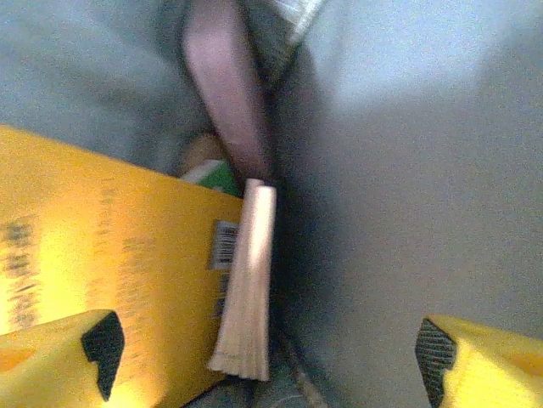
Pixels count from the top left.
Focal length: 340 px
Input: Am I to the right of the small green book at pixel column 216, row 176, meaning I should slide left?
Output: Yes.
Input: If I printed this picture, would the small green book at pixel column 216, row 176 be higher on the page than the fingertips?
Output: Yes.
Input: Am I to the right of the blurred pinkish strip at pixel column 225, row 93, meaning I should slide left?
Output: Yes.
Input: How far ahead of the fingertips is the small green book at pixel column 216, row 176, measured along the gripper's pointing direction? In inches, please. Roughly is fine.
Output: ~6 inches.
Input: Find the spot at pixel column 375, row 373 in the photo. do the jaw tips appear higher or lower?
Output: Higher.
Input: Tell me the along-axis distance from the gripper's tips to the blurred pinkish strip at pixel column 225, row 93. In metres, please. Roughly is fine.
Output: ~0.17 metres.
